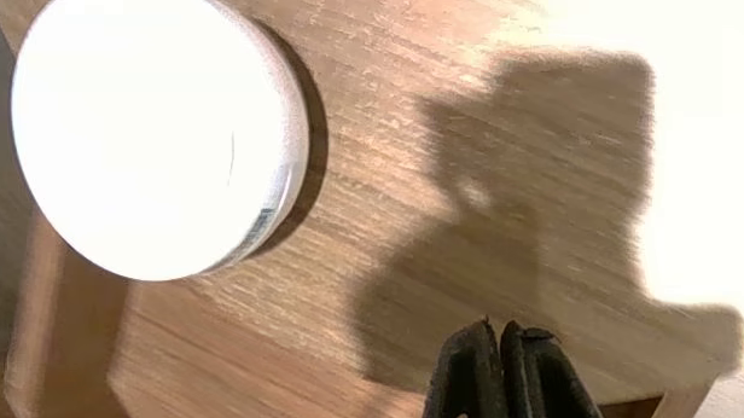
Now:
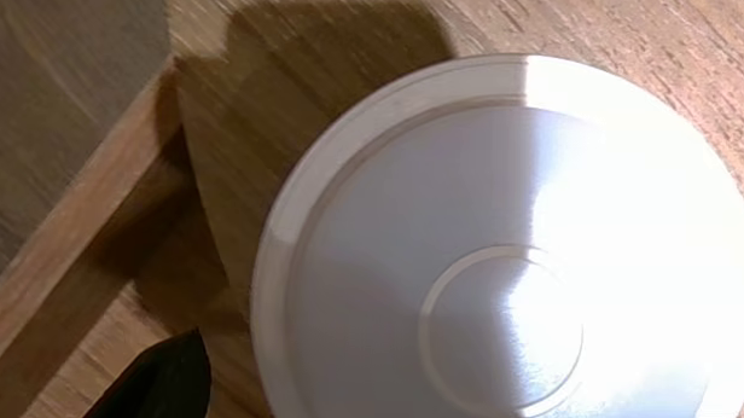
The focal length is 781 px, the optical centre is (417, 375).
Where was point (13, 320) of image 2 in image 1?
[49, 284]
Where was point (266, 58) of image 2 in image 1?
hidden
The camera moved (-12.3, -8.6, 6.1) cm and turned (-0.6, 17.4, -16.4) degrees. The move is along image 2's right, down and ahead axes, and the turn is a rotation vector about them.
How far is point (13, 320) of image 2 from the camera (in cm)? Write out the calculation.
Same point in image 1: (49, 284)
Lens distortion: small
Corrected for the turn = (49, 284) rotated by (0.6, -17.4, 16.4) degrees = (-243, 94)
Disparity in x = -243 - 13 = -256 px
Pixels from centre = -243 - 417 = -660 px
Depth = (focal length · move right - pixels from centre · move ahead) / disparity = (781 · (-12.3) - (-660) · 6.1) / (-256) = (-9606.3 - (-4026)) / (-256) = -5580.3 / (-256) = 21.8 cm
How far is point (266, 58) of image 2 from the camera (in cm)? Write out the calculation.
Same point in image 1: hidden, so can't triangulate
Depth by eye ≈ 16.1 cm
